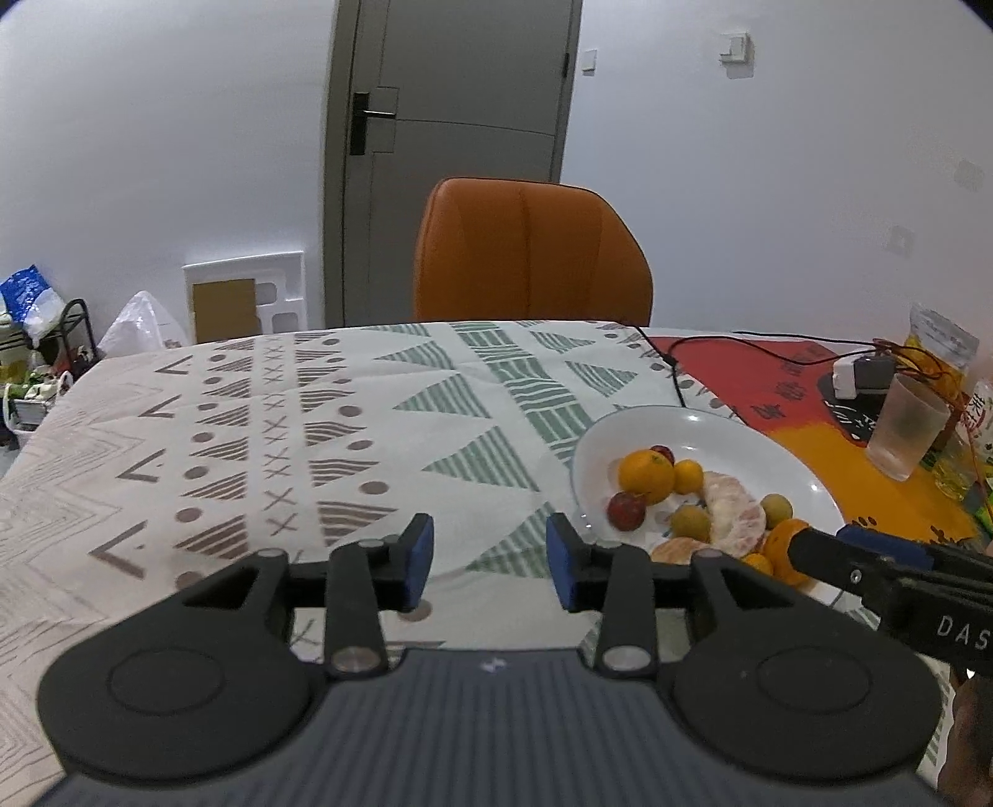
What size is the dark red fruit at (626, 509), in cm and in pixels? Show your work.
True size ~ 2.4 cm
Edge pixels: (619, 531), (632, 494)
Size in the image = sqrt((632 - 619)**2 + (531 - 494)**2) = 39 px
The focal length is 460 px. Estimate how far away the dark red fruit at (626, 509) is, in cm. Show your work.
Depth = focal length * true size / size in the image = 460 * 2.4 / 39 = 28.3 cm
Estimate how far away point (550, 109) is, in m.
1.467
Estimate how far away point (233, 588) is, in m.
0.079
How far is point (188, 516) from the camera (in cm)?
23.7
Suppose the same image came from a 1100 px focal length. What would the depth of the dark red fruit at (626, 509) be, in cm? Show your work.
Depth = focal length * true size / size in the image = 1100 * 2.4 / 39 = 67.7 cm
